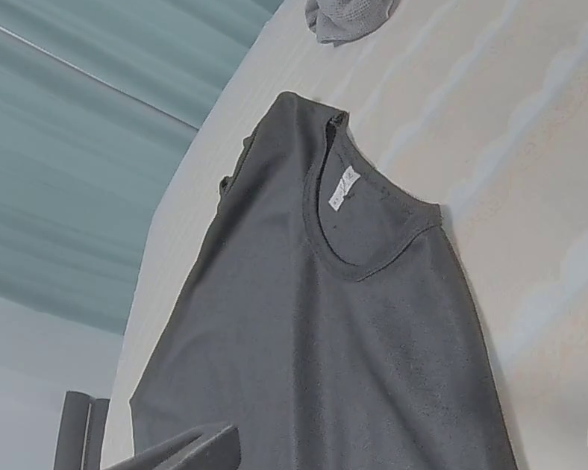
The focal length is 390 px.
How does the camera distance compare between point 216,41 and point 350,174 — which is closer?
point 350,174

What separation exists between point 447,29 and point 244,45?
149.5 centimetres

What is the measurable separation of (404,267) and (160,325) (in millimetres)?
617

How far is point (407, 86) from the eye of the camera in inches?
10.50

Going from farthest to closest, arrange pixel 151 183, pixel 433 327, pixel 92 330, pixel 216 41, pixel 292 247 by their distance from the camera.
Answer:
1. pixel 92 330
2. pixel 151 183
3. pixel 216 41
4. pixel 292 247
5. pixel 433 327

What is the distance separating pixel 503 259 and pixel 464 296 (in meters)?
0.024

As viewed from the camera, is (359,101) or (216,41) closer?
(359,101)

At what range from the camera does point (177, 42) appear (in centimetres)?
154.3

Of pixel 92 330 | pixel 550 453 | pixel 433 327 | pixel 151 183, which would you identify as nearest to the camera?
pixel 550 453

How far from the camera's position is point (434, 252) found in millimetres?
174

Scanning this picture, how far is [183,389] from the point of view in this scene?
0.447 metres

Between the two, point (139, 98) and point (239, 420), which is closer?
point (239, 420)

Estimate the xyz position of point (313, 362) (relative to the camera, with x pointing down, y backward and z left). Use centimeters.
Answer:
(7.9, -23.8, -1.0)

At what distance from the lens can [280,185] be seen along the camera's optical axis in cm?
38.4

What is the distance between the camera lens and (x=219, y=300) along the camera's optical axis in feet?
1.423

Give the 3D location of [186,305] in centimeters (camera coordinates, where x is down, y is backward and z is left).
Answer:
(9.6, -54.7, 15.1)

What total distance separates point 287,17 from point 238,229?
70.5 centimetres

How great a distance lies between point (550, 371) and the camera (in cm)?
11.2

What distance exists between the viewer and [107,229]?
2.159m

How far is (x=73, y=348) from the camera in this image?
2.592 meters

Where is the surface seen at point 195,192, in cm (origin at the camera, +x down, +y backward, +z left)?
(-9.6, -90.2, 22.5)

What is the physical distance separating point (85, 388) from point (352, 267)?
280.6 centimetres

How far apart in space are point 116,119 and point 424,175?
183.0 cm
